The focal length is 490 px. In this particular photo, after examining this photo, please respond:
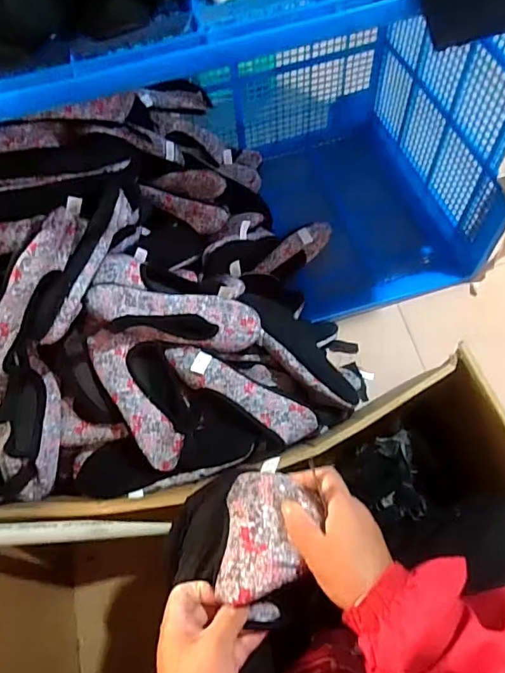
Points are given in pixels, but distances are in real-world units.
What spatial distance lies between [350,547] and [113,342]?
462 mm

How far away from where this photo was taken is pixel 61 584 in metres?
0.831

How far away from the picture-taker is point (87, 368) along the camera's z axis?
734mm

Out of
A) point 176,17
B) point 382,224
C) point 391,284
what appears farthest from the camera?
point 382,224

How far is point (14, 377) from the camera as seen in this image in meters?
0.670

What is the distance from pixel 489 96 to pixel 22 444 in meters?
0.949

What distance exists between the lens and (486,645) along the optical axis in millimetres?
334

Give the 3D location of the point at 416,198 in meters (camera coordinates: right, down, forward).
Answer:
(0.387, -0.326, 1.165)

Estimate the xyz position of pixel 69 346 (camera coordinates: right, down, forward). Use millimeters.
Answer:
(-269, 14, 725)

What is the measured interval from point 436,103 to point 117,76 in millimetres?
775

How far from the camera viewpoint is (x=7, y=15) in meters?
0.459

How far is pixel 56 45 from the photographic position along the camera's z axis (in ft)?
1.643

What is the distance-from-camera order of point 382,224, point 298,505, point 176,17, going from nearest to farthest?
point 298,505
point 176,17
point 382,224

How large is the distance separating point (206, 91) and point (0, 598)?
3.465 ft

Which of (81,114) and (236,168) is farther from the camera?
(236,168)

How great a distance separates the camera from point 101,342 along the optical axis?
0.715m

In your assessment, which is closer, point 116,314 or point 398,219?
point 116,314

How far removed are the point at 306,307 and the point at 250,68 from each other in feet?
1.851

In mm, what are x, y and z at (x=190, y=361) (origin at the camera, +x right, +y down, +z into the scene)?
(-94, 38, 738)

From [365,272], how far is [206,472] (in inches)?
24.35

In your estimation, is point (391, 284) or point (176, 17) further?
point (391, 284)

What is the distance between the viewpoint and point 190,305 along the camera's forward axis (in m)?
0.720

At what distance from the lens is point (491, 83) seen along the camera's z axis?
33.51 inches
